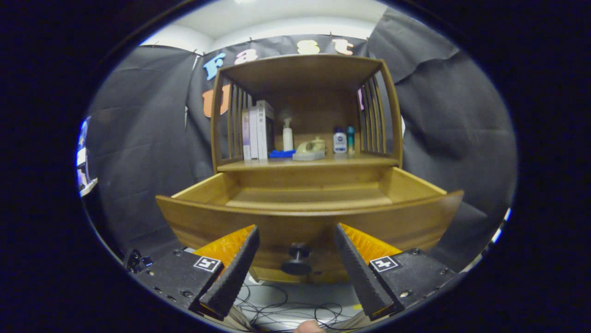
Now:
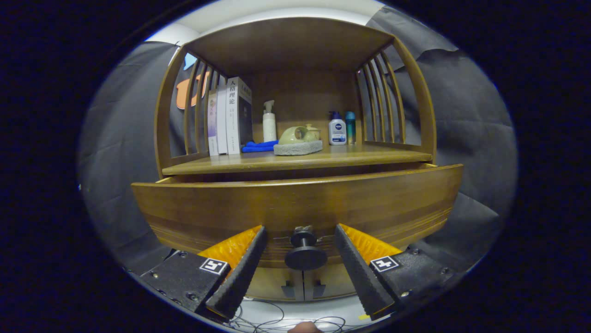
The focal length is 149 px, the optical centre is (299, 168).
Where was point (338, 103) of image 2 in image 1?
[341, 119]
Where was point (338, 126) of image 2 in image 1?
[340, 138]
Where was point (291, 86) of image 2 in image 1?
[304, 105]
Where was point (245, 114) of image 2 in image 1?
[269, 128]
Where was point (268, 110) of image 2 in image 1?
[286, 125]
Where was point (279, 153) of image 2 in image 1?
[295, 159]
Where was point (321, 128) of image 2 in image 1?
[327, 140]
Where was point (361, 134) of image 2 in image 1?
[359, 144]
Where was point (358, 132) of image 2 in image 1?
[356, 143]
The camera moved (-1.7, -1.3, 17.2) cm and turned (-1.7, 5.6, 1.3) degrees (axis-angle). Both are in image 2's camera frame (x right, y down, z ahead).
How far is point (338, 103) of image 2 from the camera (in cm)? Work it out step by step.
Match in image 1: (341, 119)
Lens distortion: too large to triangulate
Estimated depth ≈ 51.0 cm
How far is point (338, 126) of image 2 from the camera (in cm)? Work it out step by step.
Match in image 1: (340, 138)
Lens distortion: too large to triangulate
Estimated depth ≈ 49.2 cm
